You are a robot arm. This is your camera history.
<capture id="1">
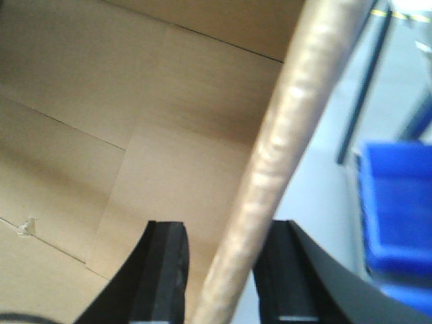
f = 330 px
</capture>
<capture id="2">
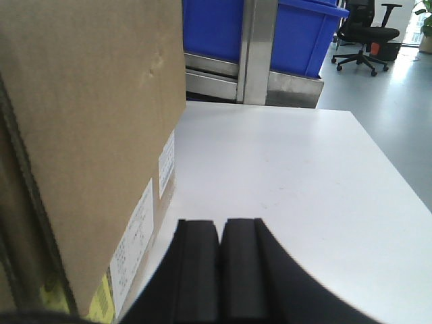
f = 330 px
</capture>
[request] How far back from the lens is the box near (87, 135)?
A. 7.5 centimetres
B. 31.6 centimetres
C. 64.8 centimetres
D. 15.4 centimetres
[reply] D
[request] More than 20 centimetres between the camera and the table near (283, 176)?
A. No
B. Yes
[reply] B
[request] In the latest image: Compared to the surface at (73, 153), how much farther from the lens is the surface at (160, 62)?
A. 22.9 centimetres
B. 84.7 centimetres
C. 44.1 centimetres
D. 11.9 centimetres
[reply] D
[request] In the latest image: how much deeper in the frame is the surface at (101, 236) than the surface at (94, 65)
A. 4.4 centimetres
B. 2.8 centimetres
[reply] B
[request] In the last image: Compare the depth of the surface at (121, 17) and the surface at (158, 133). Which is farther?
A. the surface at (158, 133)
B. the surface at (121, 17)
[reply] A
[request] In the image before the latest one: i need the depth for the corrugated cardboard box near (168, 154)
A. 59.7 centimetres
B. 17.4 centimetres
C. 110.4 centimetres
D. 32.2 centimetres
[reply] D
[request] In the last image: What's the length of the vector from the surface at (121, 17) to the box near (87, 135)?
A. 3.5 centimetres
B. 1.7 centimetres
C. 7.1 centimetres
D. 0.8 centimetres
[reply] C
